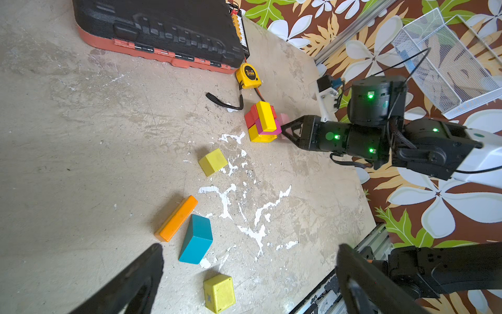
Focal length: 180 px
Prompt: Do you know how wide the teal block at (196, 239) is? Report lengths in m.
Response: ~0.036 m.

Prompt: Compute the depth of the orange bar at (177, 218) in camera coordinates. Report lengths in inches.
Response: ~8.7 in.

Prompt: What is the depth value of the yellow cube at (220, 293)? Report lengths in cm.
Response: ~22.4 cm.

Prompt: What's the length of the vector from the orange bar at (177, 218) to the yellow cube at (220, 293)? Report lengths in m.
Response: ~0.104 m.

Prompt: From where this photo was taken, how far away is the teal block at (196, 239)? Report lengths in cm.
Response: ~22.9 cm.

